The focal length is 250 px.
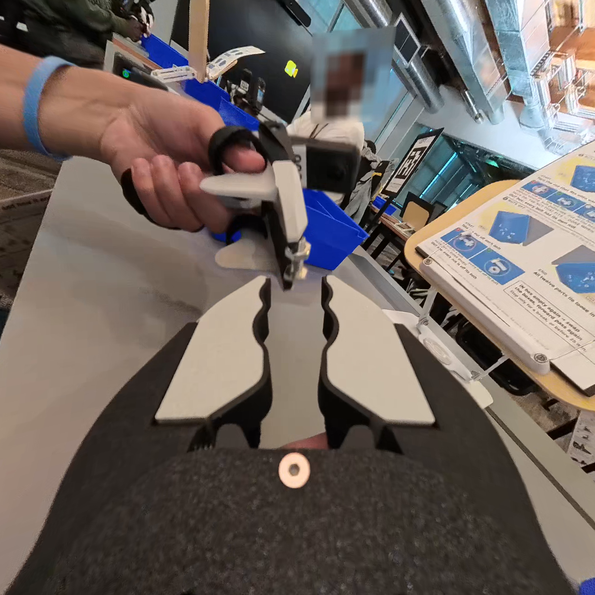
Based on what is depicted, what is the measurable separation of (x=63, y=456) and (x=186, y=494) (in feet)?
0.45

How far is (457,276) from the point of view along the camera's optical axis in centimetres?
39.7

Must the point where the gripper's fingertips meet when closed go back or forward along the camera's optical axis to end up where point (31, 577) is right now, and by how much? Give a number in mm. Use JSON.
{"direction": "back", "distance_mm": 104}

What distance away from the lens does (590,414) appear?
62.83 inches

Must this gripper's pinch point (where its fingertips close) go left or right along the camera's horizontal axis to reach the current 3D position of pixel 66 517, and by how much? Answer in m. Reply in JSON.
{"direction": "left", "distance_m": 0.042}

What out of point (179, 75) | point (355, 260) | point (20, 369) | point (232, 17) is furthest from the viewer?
point (232, 17)

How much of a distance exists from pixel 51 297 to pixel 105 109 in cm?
14.5

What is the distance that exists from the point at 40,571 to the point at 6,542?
0.11 meters

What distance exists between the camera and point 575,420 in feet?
5.71

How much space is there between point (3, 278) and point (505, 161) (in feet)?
22.12

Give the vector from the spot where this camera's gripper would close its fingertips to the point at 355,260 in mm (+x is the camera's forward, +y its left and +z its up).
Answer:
(566, -165, 97)

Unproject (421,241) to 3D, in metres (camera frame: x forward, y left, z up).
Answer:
(0.456, -0.226, 0.103)

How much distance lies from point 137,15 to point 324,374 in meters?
2.49

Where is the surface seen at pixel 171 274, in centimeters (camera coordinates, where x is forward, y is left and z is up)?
(26.9, 13.5, 2.4)

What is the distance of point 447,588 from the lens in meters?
0.04

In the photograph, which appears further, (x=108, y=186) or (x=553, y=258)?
(x=553, y=258)

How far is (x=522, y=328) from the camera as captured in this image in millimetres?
332

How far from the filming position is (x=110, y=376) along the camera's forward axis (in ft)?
0.54

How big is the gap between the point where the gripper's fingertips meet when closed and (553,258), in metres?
0.43

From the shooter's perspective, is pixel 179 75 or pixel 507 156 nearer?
pixel 179 75

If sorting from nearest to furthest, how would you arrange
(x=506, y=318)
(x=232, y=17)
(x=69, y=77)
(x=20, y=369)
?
1. (x=20, y=369)
2. (x=69, y=77)
3. (x=506, y=318)
4. (x=232, y=17)

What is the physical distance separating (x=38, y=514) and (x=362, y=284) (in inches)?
22.02

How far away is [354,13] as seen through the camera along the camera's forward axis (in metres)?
3.79

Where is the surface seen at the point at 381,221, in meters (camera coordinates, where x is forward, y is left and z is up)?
(2.896, -0.969, 0.886)

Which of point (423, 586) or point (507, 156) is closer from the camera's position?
point (423, 586)

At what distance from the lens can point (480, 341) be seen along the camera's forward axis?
5.314 ft

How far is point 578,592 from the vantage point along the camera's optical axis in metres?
0.24
